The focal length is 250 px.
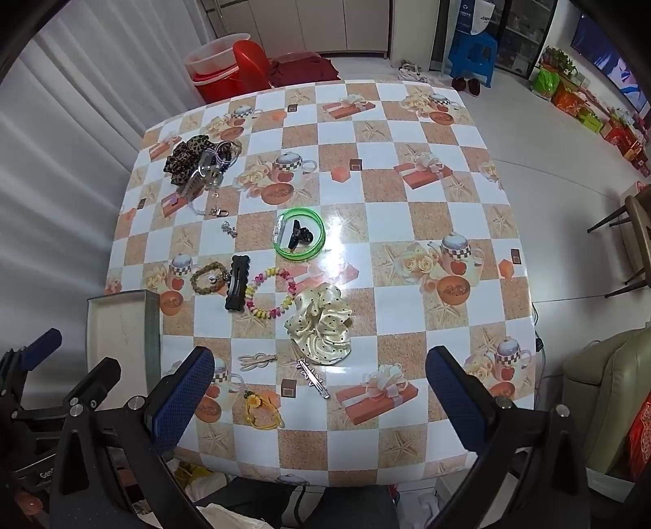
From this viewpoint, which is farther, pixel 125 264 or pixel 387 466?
pixel 125 264

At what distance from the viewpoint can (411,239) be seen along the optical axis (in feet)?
1.104

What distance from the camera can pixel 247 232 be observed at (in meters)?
0.369

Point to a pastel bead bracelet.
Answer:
[271,295]

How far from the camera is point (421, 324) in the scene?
0.307m

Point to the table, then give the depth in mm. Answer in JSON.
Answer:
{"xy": [407, 212], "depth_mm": 347}

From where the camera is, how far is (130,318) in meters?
0.355

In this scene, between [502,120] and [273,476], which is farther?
[502,120]

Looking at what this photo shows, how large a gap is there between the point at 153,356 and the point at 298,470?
27.5cm

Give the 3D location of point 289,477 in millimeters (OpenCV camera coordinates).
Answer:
(-41, 280, 267)

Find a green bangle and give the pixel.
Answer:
(300, 236)

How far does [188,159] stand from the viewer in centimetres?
37.8

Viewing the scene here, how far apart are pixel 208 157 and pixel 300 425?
46.2 centimetres

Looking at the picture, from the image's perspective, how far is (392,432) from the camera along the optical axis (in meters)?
0.271

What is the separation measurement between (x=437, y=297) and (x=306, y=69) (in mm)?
1110

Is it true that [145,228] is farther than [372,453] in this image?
Yes

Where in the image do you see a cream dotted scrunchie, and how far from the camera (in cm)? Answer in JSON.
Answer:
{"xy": [322, 324], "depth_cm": 28.6}

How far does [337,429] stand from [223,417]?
162mm

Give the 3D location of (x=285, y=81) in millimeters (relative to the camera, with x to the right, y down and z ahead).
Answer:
(-140, -840, 824)

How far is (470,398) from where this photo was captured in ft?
0.222

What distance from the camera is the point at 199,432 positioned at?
29.6cm

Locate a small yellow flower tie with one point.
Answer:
[261, 409]
